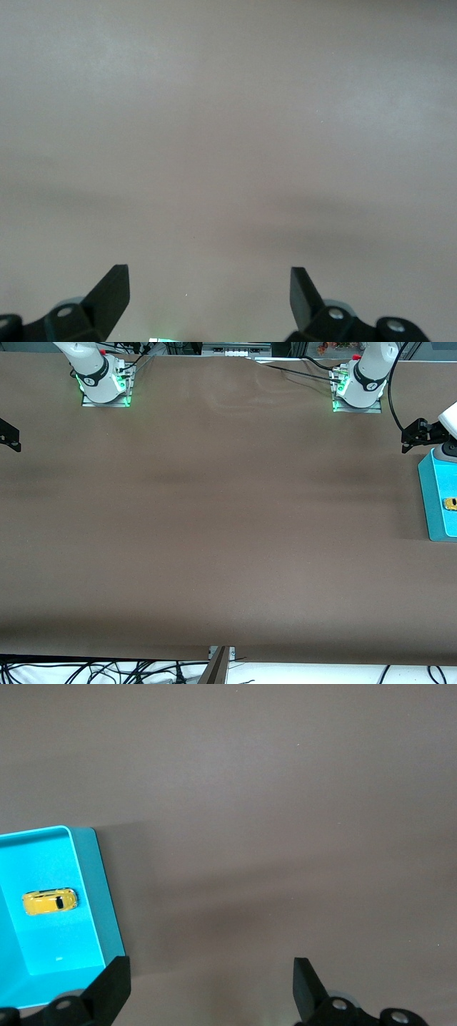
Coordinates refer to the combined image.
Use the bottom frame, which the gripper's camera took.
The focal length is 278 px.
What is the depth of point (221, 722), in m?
0.520
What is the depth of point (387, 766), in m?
0.536
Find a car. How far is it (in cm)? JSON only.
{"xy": [50, 902], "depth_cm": 54.7}
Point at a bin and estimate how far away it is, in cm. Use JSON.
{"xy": [100, 898], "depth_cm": 53.7}
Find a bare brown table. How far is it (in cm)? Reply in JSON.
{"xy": [285, 826], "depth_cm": 55.8}
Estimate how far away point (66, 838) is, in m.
0.559
